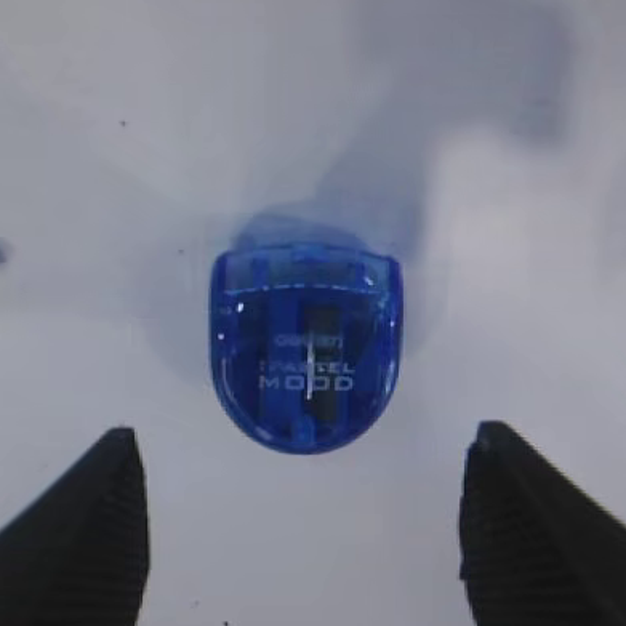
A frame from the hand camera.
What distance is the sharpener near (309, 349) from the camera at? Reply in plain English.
Roughly 14.4 cm from the viewpoint.
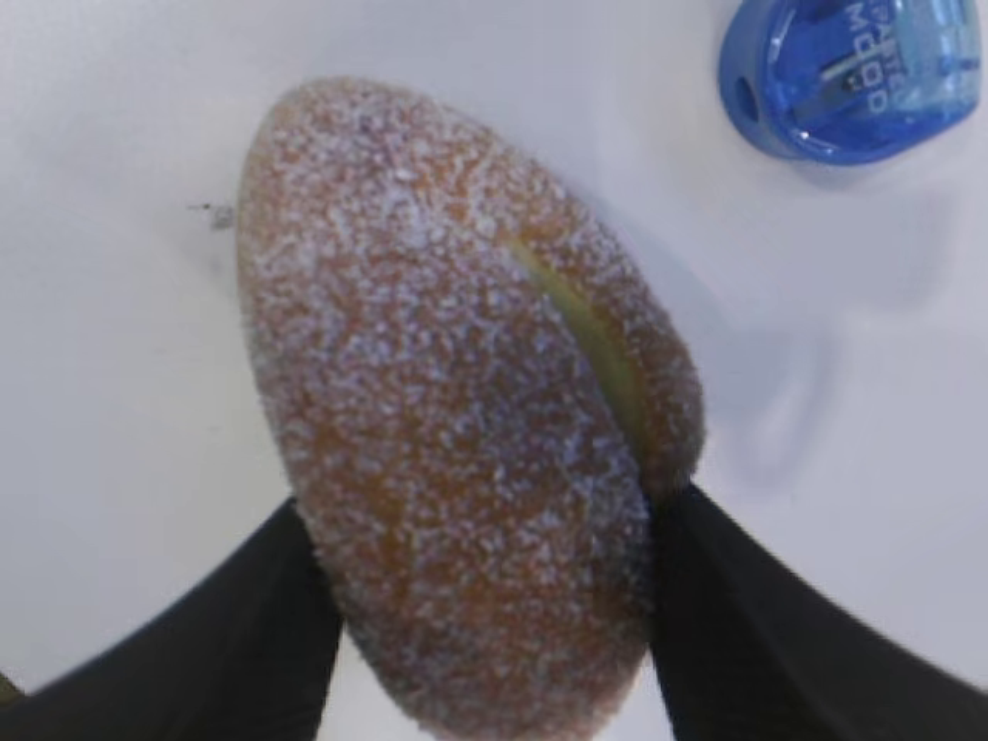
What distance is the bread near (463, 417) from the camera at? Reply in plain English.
Roughly 8.7 cm from the viewpoint.
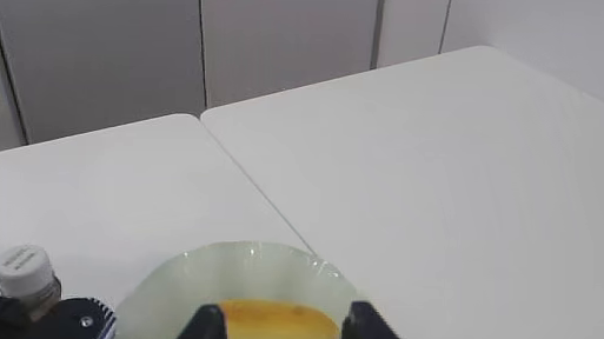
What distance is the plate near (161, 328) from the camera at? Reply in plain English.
Roughly 50.6 cm from the viewpoint.
